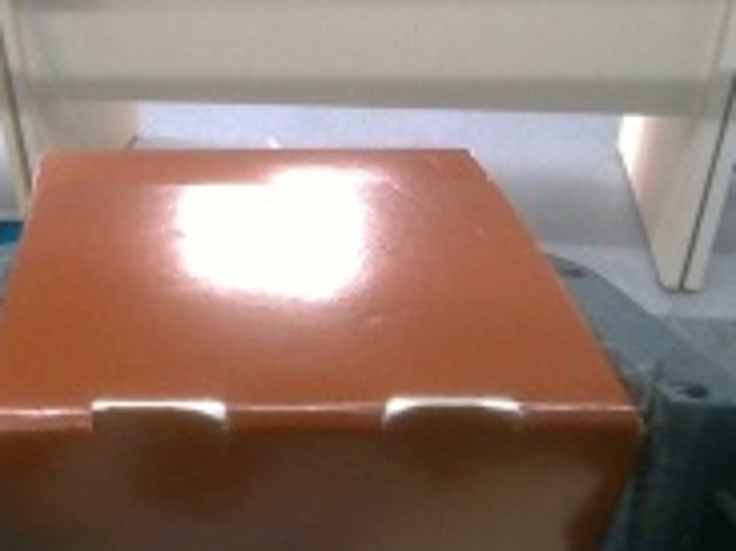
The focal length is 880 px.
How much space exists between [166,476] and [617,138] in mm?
2213

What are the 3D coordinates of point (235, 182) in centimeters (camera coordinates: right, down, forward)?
(-1.6, -1.1, 10.1)

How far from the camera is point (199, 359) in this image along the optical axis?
74mm

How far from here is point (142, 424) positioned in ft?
0.22

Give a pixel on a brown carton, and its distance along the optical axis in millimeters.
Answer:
[271, 368], 74 millimeters

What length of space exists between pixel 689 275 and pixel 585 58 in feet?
1.45

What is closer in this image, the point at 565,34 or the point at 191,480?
the point at 191,480

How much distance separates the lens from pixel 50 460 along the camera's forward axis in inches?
2.67

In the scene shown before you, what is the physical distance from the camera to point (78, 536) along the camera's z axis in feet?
0.24

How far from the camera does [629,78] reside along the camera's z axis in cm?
146.2

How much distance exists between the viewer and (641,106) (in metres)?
1.49

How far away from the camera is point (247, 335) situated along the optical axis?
77 mm

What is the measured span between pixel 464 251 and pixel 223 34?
1442 mm

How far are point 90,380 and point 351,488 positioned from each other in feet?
0.08

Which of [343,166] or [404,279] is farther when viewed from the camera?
[343,166]

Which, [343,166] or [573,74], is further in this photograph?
[573,74]

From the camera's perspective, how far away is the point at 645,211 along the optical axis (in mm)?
1851

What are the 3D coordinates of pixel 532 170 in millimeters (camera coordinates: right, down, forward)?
(348, -232, 2040)
